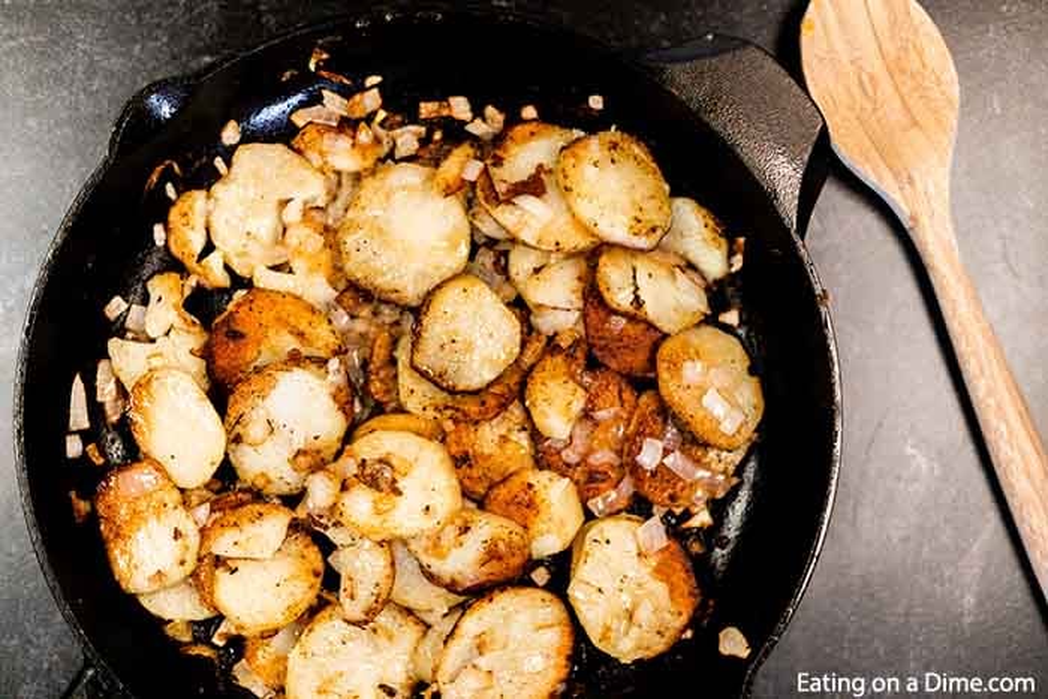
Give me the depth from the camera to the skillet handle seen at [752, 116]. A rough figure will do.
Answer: Maybe 25 inches.
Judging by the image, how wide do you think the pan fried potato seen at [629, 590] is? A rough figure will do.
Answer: I'd put it at 2 inches.
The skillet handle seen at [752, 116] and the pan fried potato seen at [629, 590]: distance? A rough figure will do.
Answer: 8 inches or so.
